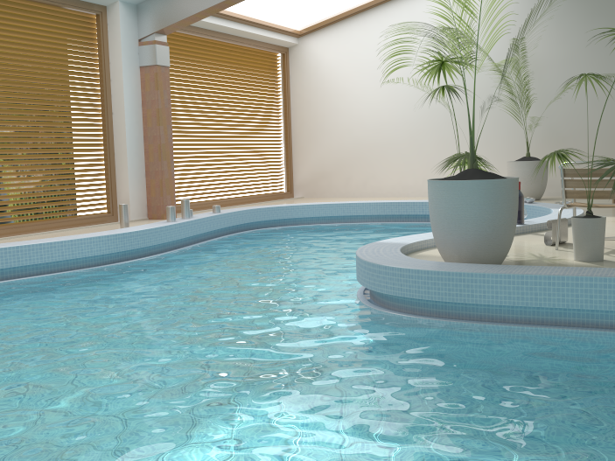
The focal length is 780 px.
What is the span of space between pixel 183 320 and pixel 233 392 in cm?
176

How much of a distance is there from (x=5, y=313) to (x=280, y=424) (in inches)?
134

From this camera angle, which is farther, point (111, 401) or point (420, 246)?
point (420, 246)

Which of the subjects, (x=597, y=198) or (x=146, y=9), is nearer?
(x=597, y=198)

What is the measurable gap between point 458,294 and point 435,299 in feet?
0.57

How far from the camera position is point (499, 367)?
3.97 metres

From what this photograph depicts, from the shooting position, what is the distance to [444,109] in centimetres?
1419

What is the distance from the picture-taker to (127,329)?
5.16m

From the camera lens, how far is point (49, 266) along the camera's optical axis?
7880mm

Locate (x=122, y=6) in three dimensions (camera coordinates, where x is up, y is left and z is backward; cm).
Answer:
(310, 256, -1072)

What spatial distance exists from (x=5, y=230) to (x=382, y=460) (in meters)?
7.55

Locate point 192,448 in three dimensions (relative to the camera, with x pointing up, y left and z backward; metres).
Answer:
(-0.84, 0.44, -3.00)

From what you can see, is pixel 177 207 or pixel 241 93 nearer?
pixel 177 207

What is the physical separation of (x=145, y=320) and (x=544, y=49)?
10141 mm

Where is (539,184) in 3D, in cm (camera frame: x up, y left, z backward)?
(75, -373, -1248)

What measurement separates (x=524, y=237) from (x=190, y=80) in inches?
286

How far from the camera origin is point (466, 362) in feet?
13.4

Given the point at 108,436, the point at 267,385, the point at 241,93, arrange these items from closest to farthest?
1. the point at 108,436
2. the point at 267,385
3. the point at 241,93

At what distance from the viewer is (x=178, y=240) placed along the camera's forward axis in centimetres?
979

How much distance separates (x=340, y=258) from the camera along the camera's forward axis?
8315 mm

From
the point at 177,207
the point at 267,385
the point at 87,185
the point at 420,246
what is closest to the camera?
the point at 267,385

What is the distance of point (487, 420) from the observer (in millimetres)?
3204

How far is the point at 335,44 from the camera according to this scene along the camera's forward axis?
1503 cm
